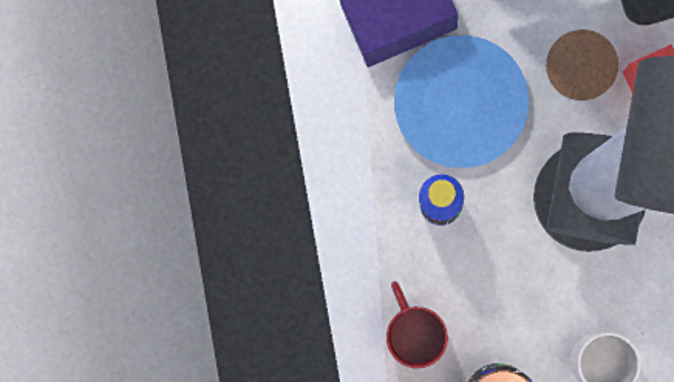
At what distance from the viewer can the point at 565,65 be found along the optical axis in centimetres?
154.2

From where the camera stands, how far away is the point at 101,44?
1.85 metres

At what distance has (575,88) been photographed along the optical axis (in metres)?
1.54

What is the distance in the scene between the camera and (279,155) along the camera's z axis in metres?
2.33

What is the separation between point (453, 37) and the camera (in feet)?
5.06

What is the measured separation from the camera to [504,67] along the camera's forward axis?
153.8 centimetres

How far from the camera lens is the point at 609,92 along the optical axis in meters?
1.54

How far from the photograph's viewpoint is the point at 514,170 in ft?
5.05

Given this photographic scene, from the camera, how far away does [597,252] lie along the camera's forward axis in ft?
4.99
